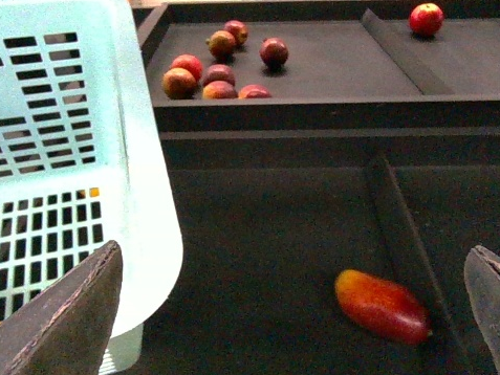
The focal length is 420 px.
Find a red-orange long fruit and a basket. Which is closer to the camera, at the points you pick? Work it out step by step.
Red-orange long fruit: pixel (381, 305), depth ≈ 48.5 cm
Basket: pixel (29, 172), depth ≈ 42.5 cm
Comparison: 42.5 < 48.5
Closer to the camera: basket
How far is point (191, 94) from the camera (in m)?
0.80
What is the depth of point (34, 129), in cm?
39.0
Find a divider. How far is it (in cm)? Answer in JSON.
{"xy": [400, 233], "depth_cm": 58.1}
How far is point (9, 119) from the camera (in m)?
0.38
